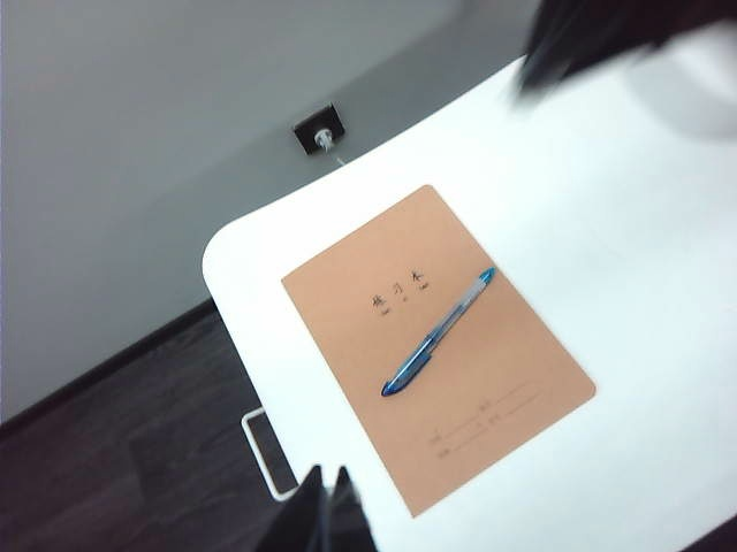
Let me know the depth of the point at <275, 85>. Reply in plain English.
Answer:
Looks like 87.3 cm.
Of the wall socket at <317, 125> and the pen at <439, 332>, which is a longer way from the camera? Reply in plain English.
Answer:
The wall socket is further.
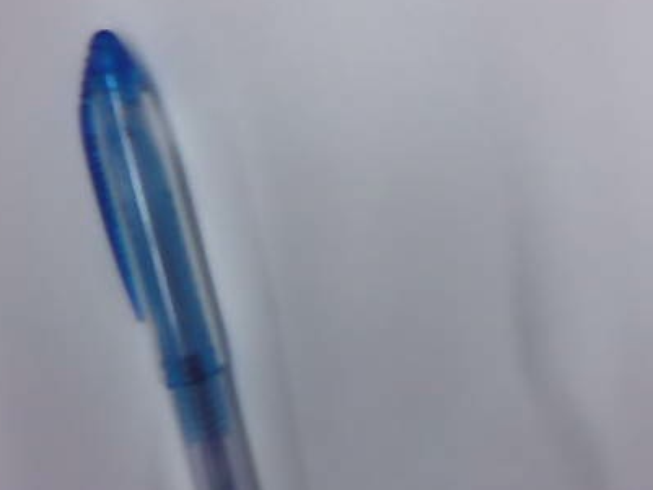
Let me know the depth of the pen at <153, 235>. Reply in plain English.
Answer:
Looks like 14.8 cm.
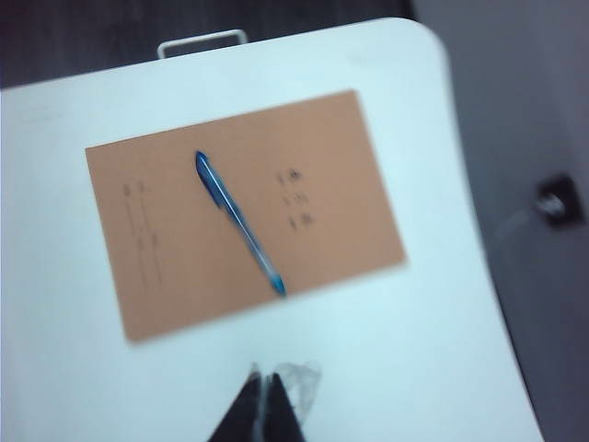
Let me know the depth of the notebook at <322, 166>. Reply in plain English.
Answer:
Looks like 39.3 cm.
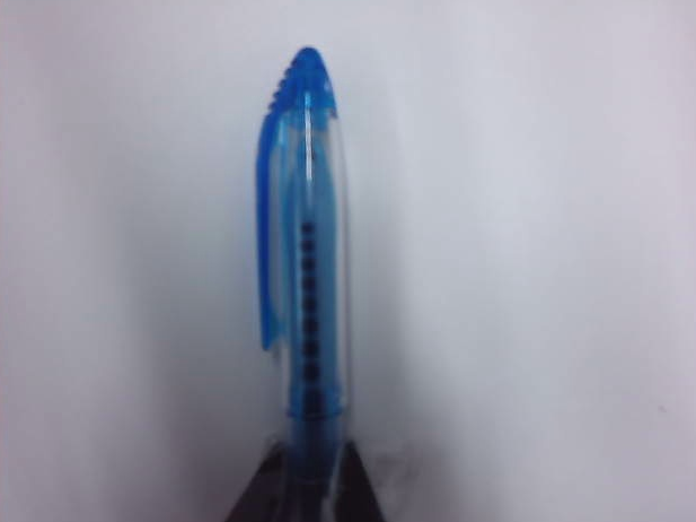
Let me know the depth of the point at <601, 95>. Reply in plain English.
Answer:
Looks like 10.4 cm.
